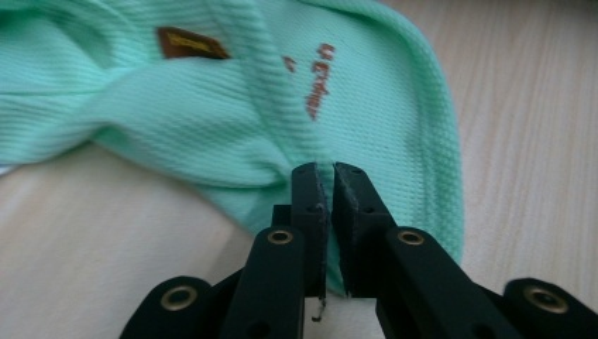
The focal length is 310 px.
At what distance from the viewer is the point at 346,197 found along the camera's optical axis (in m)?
0.08

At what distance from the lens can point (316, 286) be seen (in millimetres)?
74

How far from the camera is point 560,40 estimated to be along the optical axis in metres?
0.17

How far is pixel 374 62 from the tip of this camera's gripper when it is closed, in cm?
6.3

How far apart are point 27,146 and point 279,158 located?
8.0 cm

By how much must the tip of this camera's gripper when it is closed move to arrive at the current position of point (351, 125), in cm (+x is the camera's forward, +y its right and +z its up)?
(0.2, 1.0, 2.4)

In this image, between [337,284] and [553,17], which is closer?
[337,284]

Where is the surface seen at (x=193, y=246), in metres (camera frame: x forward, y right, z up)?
(0.108, -0.037, -0.027)

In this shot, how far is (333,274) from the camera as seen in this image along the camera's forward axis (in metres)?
0.09

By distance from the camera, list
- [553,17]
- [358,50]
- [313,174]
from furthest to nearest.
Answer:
[553,17] > [358,50] > [313,174]

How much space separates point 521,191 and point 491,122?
0.04 metres

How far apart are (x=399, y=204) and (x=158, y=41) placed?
0.358 feet

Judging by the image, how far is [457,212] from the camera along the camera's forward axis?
10.0 cm

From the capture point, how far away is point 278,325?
48 millimetres

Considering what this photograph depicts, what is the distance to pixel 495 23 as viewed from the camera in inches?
6.70

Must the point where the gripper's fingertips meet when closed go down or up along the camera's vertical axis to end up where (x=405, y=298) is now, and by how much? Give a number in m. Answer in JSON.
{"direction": "down", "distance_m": 0.017}

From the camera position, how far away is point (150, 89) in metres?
0.10

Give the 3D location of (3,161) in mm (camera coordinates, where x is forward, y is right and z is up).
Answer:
(101, -98, 3)

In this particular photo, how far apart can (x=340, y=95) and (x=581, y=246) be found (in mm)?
119

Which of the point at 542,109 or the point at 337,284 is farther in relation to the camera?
the point at 542,109

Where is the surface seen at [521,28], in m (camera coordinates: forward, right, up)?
(0.171, 0.125, 0.079)

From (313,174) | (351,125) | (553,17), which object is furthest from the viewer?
(553,17)

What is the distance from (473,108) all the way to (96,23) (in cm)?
16.6

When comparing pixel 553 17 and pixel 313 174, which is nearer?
pixel 313 174

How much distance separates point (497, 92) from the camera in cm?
15.2

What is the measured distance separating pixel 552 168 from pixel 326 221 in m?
0.12

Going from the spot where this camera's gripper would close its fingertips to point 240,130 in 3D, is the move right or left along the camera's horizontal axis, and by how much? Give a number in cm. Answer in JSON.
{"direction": "left", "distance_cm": 2.9}
